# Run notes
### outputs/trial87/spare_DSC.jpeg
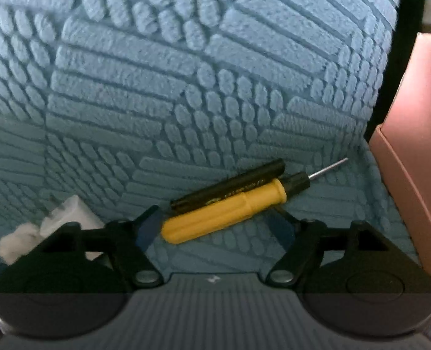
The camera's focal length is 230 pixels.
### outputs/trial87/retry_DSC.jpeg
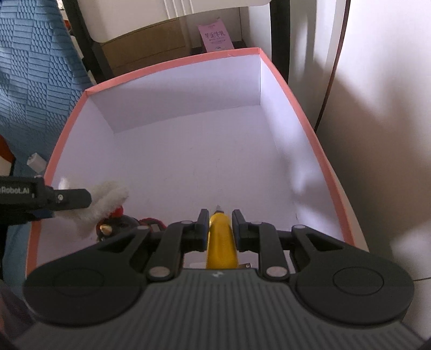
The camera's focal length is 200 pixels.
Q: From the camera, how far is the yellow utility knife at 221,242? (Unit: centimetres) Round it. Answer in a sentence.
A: The camera is separated from the yellow utility knife at 221,242 by 10 cm.
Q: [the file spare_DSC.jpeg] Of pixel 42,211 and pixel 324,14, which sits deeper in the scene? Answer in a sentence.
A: Looking at pixel 42,211 and pixel 324,14, the one further back is pixel 42,211.
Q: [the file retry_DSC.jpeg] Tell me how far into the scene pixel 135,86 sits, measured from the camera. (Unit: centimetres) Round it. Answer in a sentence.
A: Pixel 135,86 has a depth from the camera of 29 cm.
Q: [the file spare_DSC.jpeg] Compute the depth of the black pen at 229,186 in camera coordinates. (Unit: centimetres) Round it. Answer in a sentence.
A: From the lens, the black pen at 229,186 is about 16 cm away.
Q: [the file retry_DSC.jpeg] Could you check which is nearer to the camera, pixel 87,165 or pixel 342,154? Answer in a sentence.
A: When pixel 87,165 and pixel 342,154 are compared by distance to the camera, the closer is pixel 87,165.
